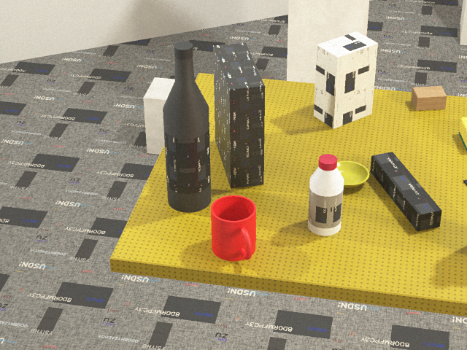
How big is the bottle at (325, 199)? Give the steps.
Physical span ≈ 14.1 cm
Edges: (324, 235), (328, 154)
Apparent span = √((328 - 324)² + (235 - 154)²) = 81 px
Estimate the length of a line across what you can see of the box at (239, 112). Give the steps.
Physical span ≈ 25.7 cm
Edges: (238, 44), (241, 187)
Apparent span = √((241 - 238)² + (187 - 44)²) = 143 px
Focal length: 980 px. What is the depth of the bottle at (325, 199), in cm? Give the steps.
Depth = focal length × physical span / apparent span = 980 × 14.1 / 81 = 170.6 cm
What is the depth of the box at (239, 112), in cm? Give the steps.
Depth = focal length × physical span / apparent span = 980 × 25.7 / 143 = 176.1 cm
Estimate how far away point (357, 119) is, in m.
1.934
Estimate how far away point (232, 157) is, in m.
1.705
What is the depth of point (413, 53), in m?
4.151
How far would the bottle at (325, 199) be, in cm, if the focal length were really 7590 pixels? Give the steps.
Depth = focal length × physical span / apparent span = 7590 × 14.1 / 81 = 1321.2 cm
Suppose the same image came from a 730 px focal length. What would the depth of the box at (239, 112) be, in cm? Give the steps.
Depth = focal length × physical span / apparent span = 730 × 25.7 / 143 = 131.2 cm
